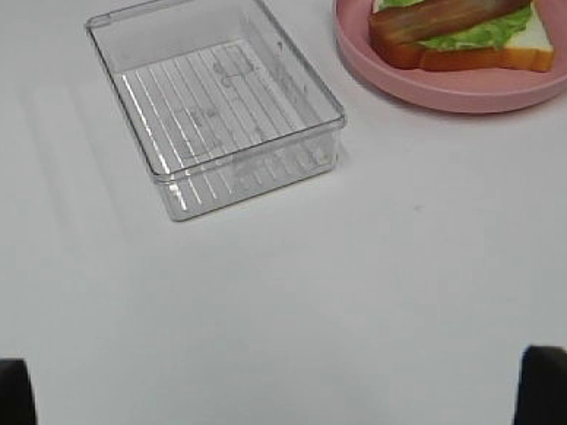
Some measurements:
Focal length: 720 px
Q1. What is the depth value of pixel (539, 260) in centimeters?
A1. Estimated at 44.7 centimeters.

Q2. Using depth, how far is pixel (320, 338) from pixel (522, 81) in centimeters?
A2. About 27.2 centimeters.

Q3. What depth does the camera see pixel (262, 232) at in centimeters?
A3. It's roughly 46.8 centimeters from the lens.

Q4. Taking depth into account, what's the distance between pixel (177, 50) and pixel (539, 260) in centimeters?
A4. Close to 32.8 centimeters.

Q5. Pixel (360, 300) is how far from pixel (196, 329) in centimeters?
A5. Roughly 9.8 centimeters.

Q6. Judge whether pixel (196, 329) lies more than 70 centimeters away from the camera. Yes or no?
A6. no

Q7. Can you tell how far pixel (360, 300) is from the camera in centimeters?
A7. Its depth is about 43.1 centimeters.

